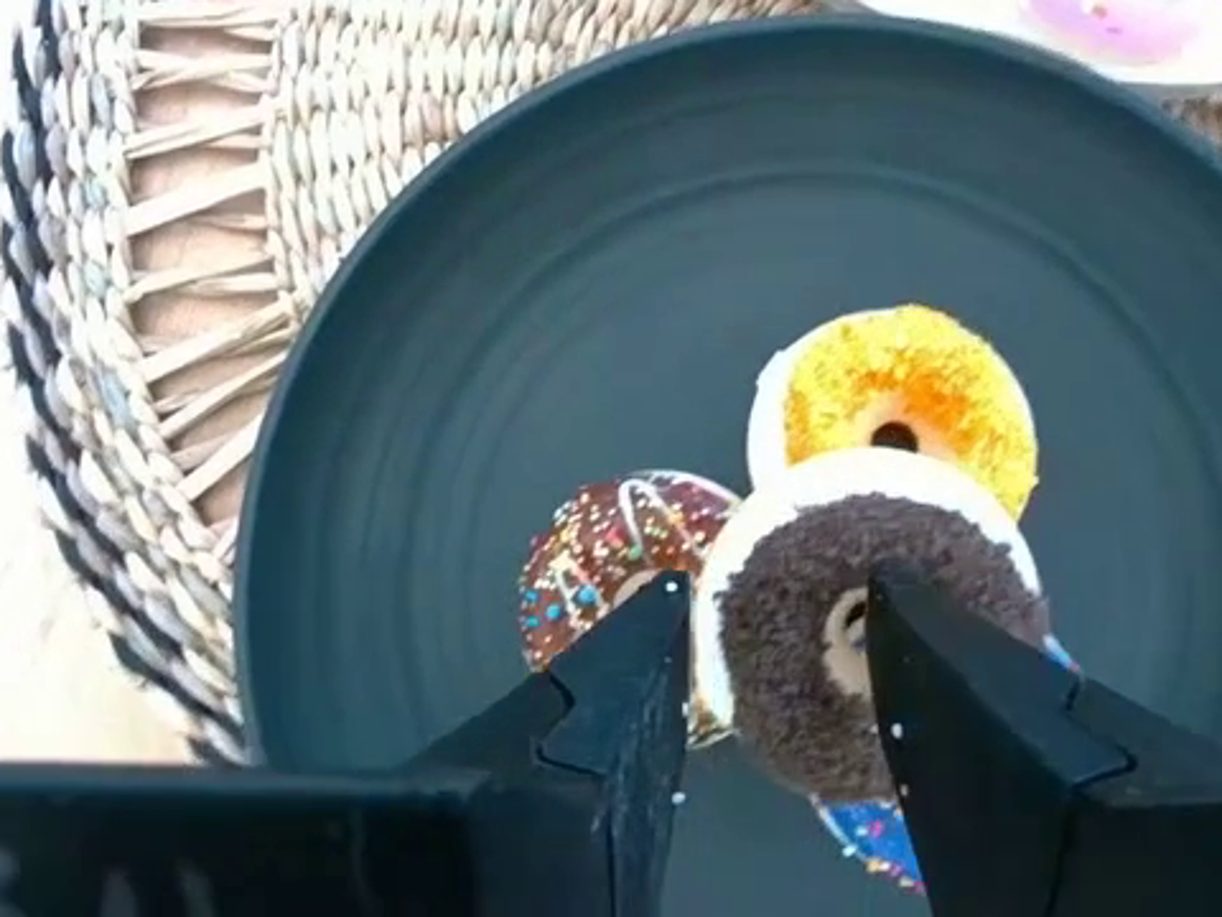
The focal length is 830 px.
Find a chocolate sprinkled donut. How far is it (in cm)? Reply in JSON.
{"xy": [596, 548], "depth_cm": 13.7}
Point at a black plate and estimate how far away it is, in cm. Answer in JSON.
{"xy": [444, 383], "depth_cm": 15.5}
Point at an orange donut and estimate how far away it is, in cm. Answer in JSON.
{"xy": [889, 408], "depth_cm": 13.8}
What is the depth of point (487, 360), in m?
0.157
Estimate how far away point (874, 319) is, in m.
0.138
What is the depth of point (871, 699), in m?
0.094
